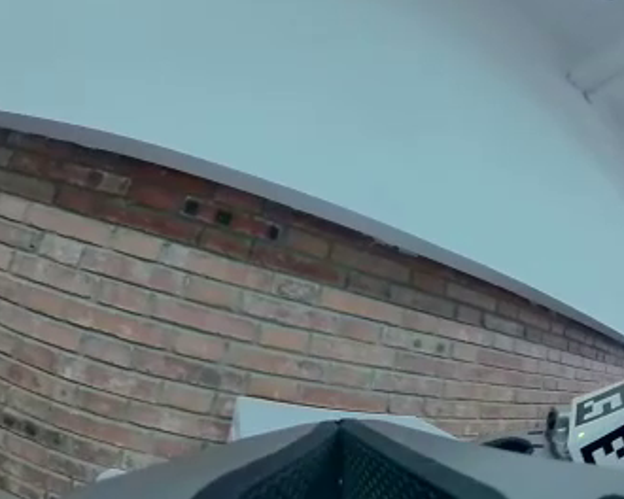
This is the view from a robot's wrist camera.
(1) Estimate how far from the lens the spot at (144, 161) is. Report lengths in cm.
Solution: 63.7 centimetres.
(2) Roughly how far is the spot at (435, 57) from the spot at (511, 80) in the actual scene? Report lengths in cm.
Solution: 43.5 centimetres.
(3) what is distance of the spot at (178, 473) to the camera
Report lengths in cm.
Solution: 6.2 centimetres.
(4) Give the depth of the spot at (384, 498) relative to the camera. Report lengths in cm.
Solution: 6.8 centimetres.
